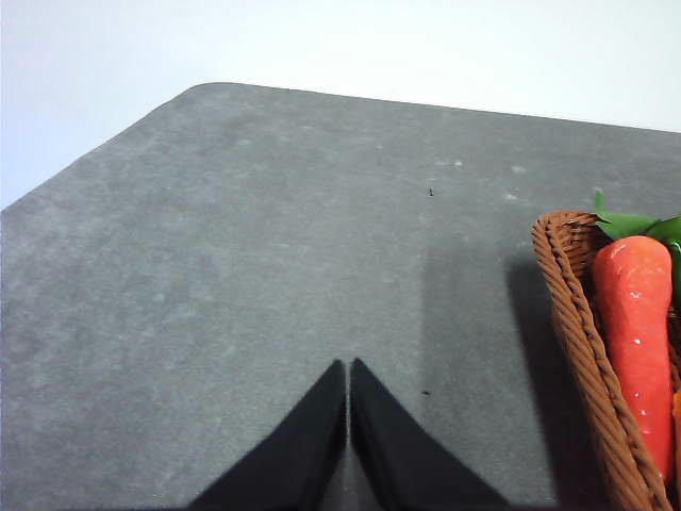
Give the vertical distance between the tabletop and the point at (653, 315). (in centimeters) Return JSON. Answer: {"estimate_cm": 5.3}
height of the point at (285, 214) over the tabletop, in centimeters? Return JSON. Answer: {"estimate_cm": 0.0}
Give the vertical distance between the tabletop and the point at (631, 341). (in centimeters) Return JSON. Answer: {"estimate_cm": 4.6}
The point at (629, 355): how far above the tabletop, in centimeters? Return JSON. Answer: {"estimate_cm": 4.3}
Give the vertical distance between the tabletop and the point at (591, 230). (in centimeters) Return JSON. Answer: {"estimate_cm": 6.3}
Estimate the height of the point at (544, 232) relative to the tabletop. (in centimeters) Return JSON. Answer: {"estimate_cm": 6.5}
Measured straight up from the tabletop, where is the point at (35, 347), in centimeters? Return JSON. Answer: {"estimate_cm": 0.0}
